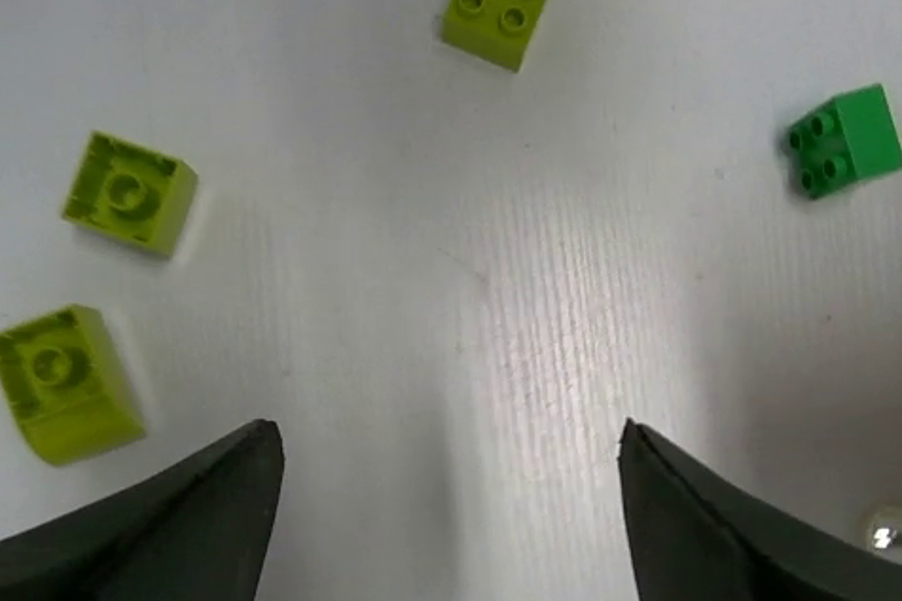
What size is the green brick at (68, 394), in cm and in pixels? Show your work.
Physical span ≈ 4.8 cm
Edges: (40, 318), (90, 453)
Apparent span = √((90 - 40)² + (453 - 318)²) = 144 px
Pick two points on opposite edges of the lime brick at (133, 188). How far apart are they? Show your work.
Physical span ≈ 3.2 cm
Edges: (116, 237), (147, 149)
Apparent span = √((147 - 116)² + (237 - 149)²) = 93 px
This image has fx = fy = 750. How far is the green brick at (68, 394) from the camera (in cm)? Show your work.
Distance = focal length · physical span / apparent span = 750 · 4.8 / 144 = 25.0 cm
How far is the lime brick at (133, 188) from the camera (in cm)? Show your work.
Distance = focal length · physical span / apparent span = 750 · 3.2 / 93 = 25.8 cm
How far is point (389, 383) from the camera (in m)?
0.272
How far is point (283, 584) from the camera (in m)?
0.266
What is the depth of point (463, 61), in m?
0.279
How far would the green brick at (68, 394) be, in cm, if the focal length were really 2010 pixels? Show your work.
Distance = focal length · physical span / apparent span = 2010 · 4.8 / 144 = 67.0 cm
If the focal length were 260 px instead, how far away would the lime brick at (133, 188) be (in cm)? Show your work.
Distance = focal length · physical span / apparent span = 260 · 3.2 / 93 = 8.9 cm
